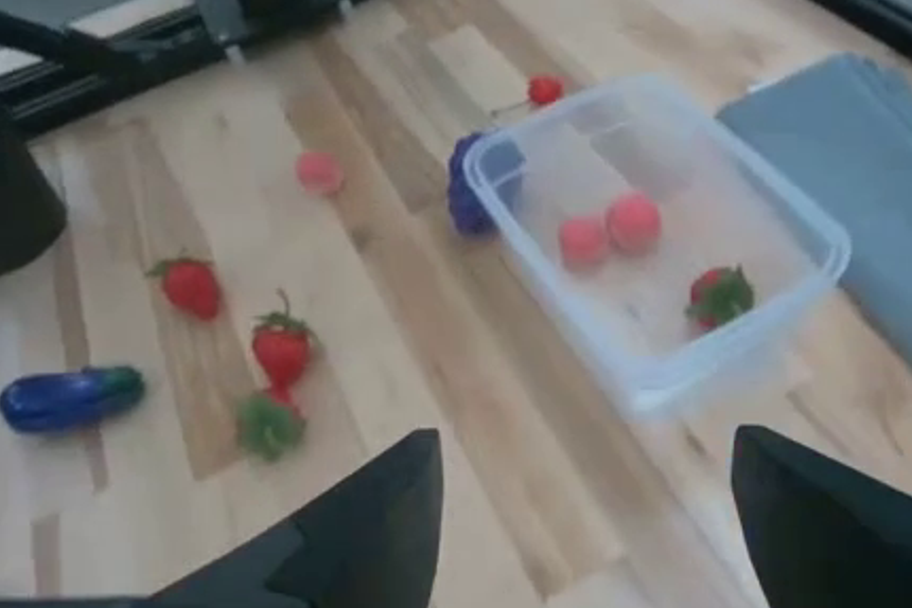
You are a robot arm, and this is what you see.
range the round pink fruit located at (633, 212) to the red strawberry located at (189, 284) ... 27 cm
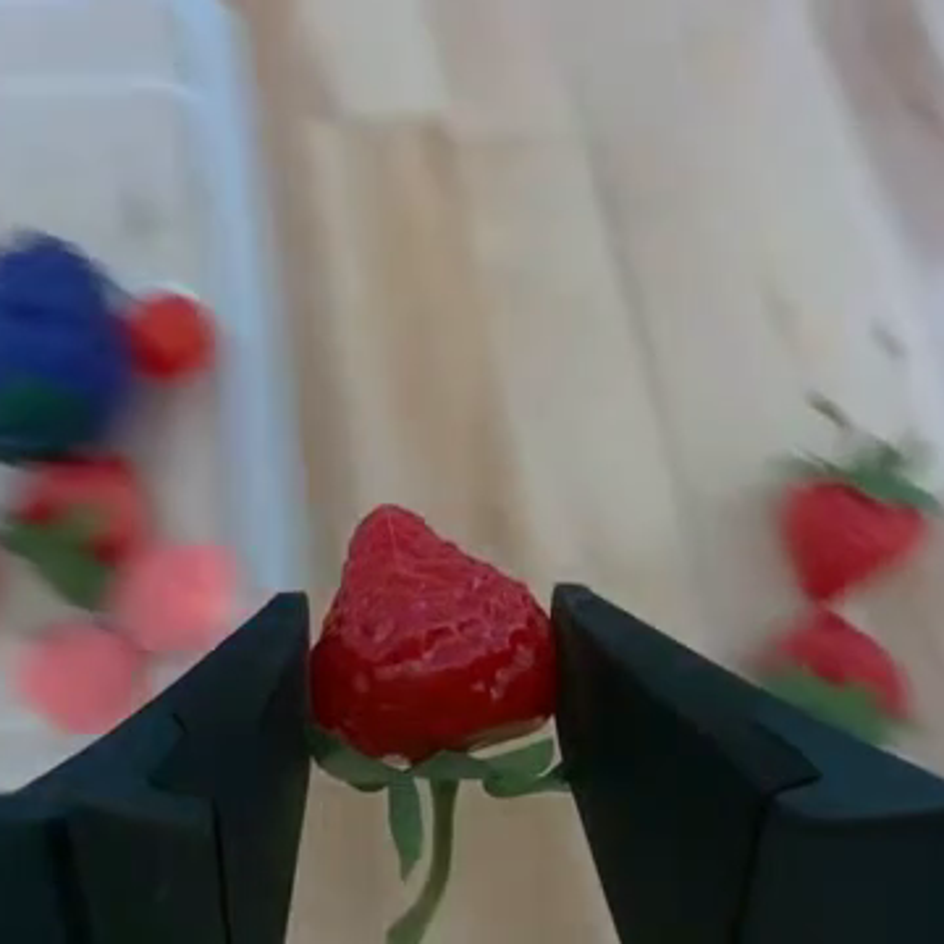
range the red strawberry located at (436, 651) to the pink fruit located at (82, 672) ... 13 cm
